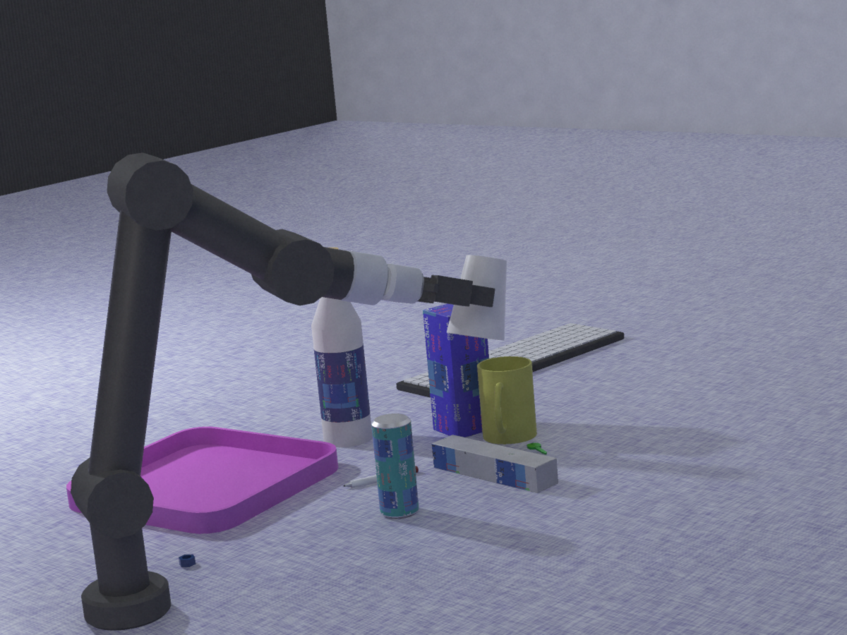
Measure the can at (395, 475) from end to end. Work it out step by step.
Physical span ≈ 14.2 cm
Edges: (390, 413), (400, 519)
Apparent span = √((400 − 390)² + (519 − 413)²) = 106 px
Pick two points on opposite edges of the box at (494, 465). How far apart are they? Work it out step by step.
Physical span ≈ 5.3 cm
Edges: (491, 481), (499, 445)
Apparent span = √((499 − 491)² + (481 − 445)²) = 37 px
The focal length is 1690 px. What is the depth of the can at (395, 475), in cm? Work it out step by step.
Depth = focal length × physical span / apparent span = 1690 × 14.2 / 106 = 226.4 cm
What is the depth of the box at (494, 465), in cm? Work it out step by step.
Depth = focal length × physical span / apparent span = 1690 × 5.3 / 37 = 242.1 cm
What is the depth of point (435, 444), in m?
2.436
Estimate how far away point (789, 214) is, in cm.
395.4
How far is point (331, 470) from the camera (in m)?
2.459
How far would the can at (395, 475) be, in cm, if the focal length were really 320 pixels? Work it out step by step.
Depth = focal length × physical span / apparent span = 320 × 14.2 / 106 = 42.9 cm
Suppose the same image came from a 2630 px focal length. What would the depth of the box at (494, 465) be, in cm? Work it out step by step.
Depth = focal length × physical span / apparent span = 2630 × 5.3 / 37 = 376.7 cm
